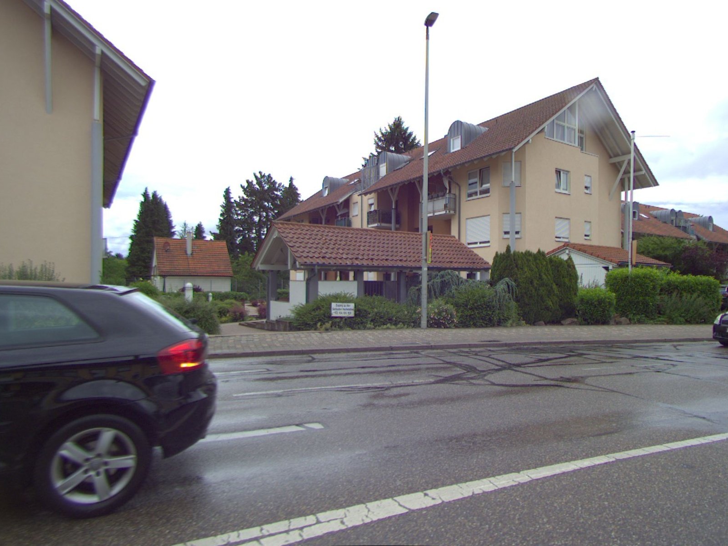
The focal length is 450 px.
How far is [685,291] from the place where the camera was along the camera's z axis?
16245mm

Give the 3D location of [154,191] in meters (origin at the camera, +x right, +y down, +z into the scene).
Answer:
(-31.50, -11.77, 69.19)

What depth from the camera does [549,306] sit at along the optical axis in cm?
1620

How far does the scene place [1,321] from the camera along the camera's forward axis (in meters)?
3.05

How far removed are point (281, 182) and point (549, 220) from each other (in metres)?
59.0

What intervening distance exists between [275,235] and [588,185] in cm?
2098

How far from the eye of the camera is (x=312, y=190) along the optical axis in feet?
172

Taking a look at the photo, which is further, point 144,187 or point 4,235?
point 144,187

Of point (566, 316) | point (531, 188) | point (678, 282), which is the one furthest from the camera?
point (531, 188)

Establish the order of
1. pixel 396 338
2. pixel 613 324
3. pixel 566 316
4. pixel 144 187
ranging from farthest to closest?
pixel 144 187
pixel 566 316
pixel 613 324
pixel 396 338

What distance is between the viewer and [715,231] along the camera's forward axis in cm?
5728

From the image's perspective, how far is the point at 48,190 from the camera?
50.4 ft

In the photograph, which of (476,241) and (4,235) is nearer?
(4,235)

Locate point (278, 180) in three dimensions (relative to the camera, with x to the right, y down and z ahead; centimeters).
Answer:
(-1438, -1504, 7699)

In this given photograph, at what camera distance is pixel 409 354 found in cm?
1491

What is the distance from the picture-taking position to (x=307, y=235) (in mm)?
15585

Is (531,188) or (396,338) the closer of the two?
(396,338)

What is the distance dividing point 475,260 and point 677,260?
2333 centimetres

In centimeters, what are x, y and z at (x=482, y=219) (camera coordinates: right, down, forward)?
(689, -294, 2559)

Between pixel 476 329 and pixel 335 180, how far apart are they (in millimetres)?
35437

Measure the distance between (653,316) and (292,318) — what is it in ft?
43.7

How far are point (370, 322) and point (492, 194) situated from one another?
47.9 feet

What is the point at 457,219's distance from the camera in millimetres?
27249
